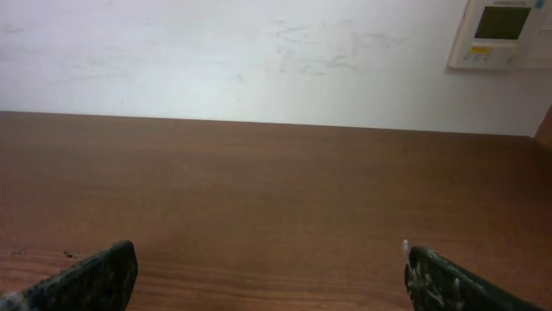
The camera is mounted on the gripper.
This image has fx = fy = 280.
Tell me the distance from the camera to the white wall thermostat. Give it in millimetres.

517 millimetres

